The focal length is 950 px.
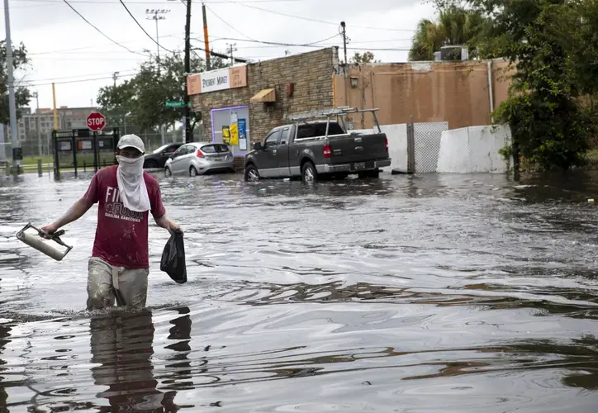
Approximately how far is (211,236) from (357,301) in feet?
19.9

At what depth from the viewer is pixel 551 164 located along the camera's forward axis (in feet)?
88.8

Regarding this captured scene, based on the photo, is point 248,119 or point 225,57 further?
point 225,57

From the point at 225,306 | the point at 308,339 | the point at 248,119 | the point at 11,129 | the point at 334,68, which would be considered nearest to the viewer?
the point at 308,339

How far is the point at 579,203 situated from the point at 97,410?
12.9 meters

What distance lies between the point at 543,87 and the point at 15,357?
22.6 meters

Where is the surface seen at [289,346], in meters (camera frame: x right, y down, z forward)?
(-0.06, 0.91, 6.16)

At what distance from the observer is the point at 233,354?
5961 mm

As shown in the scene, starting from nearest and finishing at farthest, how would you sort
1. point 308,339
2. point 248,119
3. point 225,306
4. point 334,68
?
point 308,339
point 225,306
point 334,68
point 248,119

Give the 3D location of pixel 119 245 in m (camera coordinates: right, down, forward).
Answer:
(-1.39, 0.30, 7.36)

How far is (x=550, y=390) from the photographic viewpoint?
15.5 feet

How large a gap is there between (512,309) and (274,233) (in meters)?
6.88

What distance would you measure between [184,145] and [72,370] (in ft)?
114

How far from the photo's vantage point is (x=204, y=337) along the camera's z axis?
664cm

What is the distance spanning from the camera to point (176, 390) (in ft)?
16.4

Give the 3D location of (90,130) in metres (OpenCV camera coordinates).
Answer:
(-10.31, -3.74, 47.06)

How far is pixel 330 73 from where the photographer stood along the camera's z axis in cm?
3603

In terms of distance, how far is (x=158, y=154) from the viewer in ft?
165

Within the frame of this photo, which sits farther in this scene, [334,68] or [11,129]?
[11,129]

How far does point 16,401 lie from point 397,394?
195cm

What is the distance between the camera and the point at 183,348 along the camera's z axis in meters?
6.28

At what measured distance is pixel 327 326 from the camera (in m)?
6.78

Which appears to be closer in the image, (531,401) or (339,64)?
(531,401)
